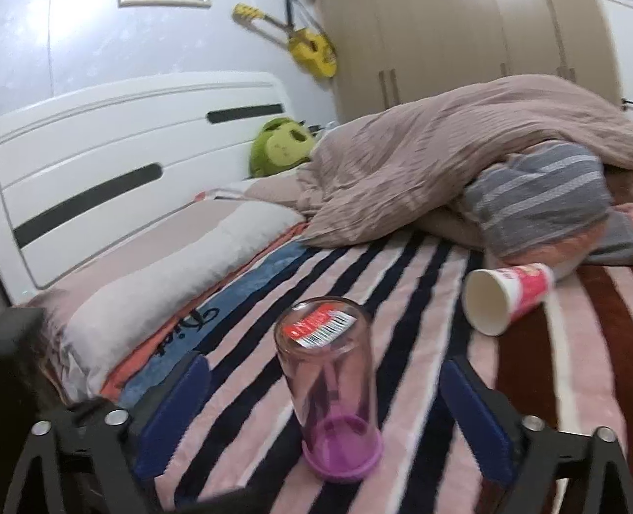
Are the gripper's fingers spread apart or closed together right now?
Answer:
The gripper is open, with its two fingers spread wide apart.
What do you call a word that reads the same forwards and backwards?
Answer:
A palindrome
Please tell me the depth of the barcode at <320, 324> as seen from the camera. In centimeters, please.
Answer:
17.2
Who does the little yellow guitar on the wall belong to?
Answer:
I can't tell who owns the guitar from a photo.
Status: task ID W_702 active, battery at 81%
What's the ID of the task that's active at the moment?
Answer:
The active task ID is W_702.
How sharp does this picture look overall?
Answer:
A bit soft and smeary
